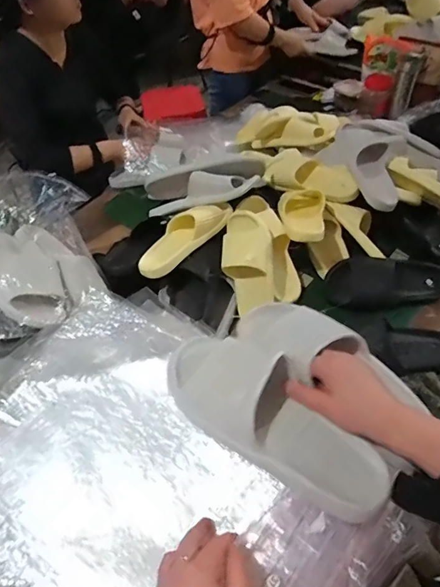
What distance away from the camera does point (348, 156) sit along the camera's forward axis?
1.10 meters

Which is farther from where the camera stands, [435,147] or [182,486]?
[435,147]

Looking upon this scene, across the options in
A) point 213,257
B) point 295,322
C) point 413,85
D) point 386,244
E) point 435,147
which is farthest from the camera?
point 413,85

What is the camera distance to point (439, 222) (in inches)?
45.25

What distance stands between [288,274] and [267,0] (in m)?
1.34

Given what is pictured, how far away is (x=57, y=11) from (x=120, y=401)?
1.12 m

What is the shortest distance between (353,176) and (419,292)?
327mm

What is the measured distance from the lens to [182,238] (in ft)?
3.10

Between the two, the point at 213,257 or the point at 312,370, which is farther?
the point at 213,257

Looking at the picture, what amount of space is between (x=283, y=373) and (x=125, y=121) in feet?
3.69

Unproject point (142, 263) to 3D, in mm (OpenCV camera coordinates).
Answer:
(-166, -64, 919)

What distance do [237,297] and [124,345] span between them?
0.41 m

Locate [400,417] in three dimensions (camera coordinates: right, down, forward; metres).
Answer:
(0.187, 0.128, 0.442)

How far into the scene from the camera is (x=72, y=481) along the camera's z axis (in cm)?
49.9

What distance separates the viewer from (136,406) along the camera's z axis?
1.845ft

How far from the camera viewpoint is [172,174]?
3.401ft

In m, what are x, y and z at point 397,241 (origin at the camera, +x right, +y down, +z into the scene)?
(0.460, -0.135, 1.106)

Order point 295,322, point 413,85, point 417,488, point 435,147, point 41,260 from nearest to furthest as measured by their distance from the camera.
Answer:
point 417,488 < point 295,322 < point 41,260 < point 435,147 < point 413,85

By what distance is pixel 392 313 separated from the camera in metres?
0.94

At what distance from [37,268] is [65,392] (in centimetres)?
34.6

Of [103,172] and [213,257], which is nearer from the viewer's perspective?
[213,257]

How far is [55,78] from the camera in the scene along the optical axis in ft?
4.17

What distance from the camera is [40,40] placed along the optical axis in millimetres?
1246
